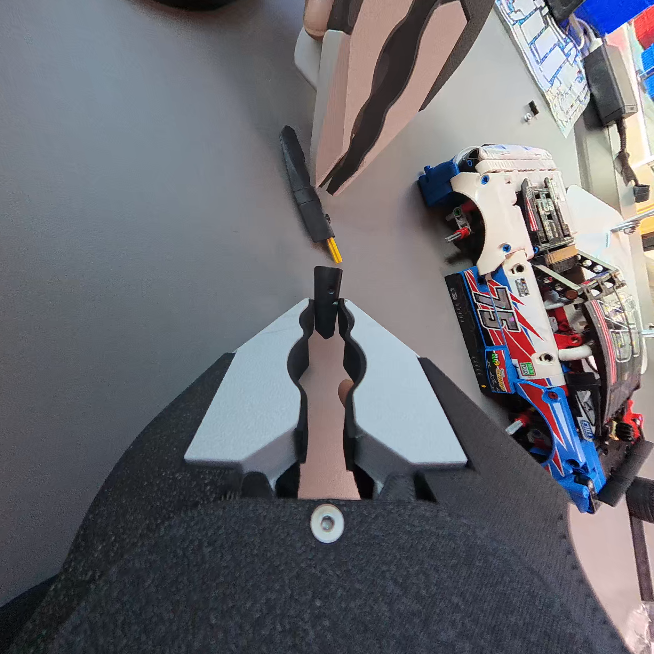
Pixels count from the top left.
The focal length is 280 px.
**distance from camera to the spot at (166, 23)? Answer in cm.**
15.0 centimetres

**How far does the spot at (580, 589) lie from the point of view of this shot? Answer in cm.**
4.5 centimetres

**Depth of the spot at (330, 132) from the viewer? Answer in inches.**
5.6 inches

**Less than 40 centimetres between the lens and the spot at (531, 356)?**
yes

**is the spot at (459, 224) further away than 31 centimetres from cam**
no

